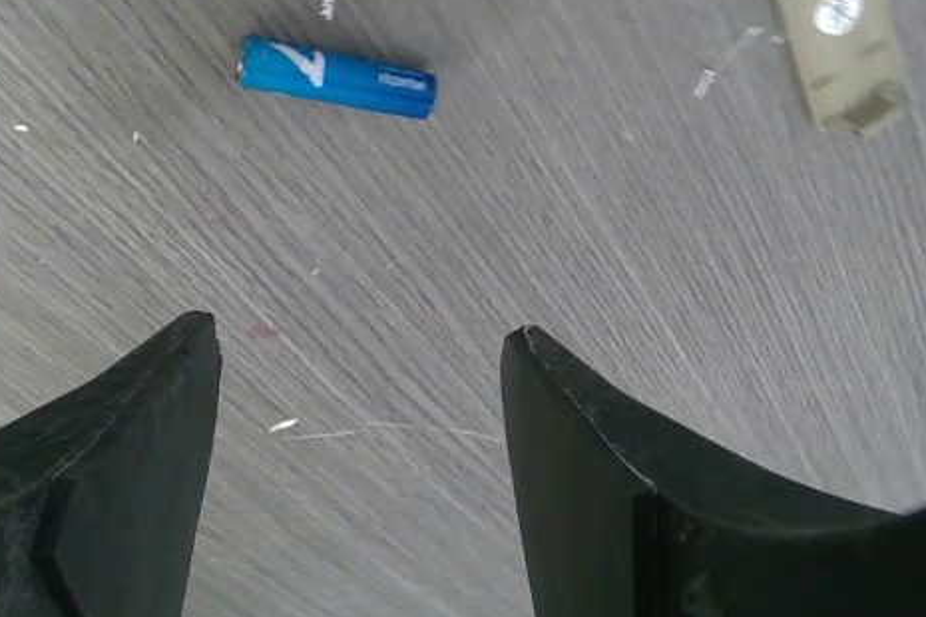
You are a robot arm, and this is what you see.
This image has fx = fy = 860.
> right of the claw: the bright blue battery? Answer yes or no.
no
> How far forward along the tool axis does the bright blue battery sit relative to the gripper's fingertips? Tell me briefly.
58 millimetres more.
